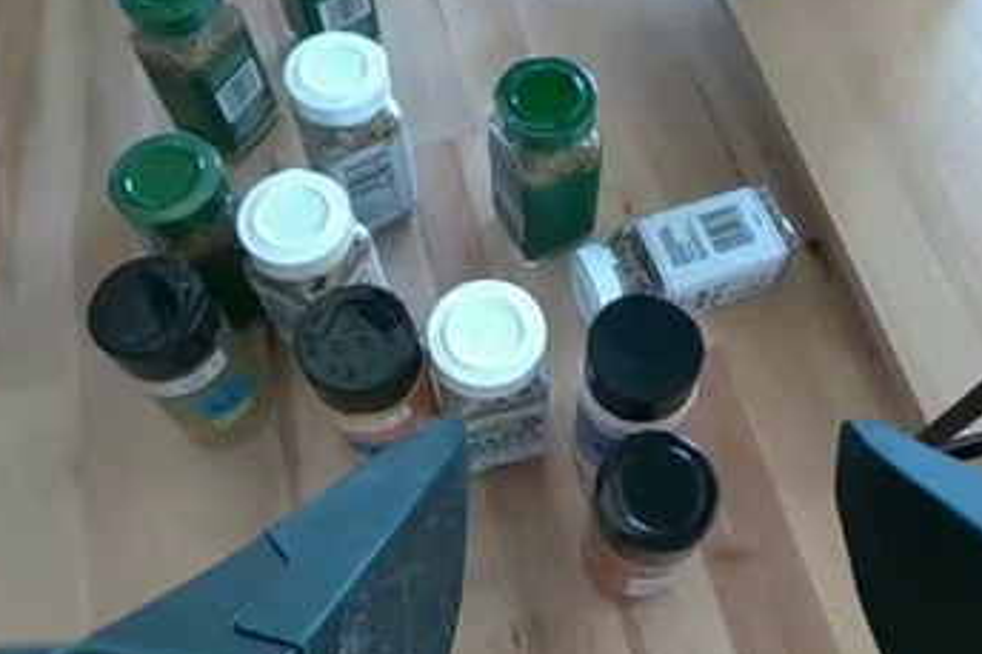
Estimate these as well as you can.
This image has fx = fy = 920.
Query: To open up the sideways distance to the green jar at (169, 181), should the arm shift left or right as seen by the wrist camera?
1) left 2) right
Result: 2) right
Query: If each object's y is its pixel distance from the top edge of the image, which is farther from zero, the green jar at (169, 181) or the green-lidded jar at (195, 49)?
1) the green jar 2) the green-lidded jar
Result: 1) the green jar
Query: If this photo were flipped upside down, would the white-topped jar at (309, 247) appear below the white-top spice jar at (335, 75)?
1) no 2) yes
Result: 1) no
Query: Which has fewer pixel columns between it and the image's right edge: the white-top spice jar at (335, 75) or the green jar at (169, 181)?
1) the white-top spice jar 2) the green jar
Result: 1) the white-top spice jar
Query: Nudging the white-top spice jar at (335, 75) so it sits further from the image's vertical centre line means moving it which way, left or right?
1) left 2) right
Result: 1) left
